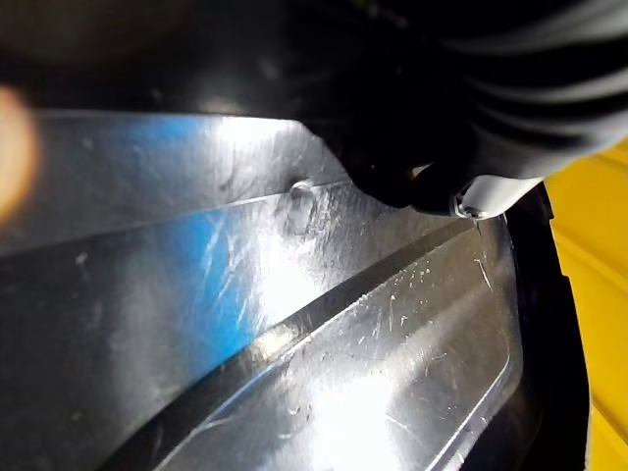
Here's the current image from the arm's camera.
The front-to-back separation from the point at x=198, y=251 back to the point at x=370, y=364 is 35 mm.
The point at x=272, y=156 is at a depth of 71 mm.
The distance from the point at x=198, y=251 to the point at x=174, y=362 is 22 mm.
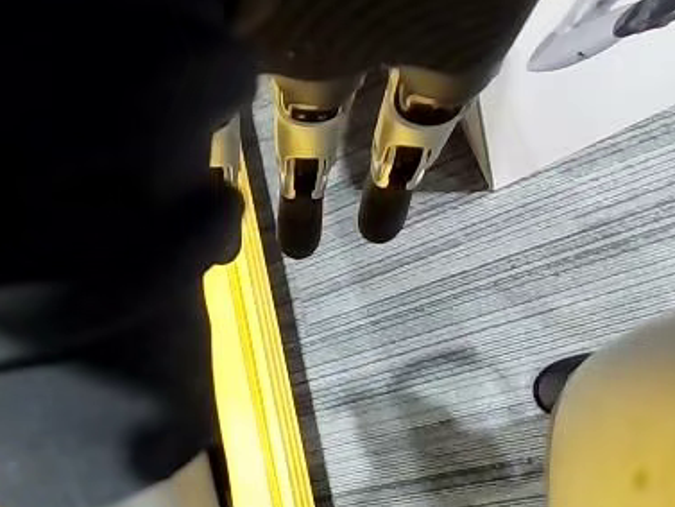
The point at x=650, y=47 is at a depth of 462 mm.
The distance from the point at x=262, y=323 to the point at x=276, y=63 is 402 mm.
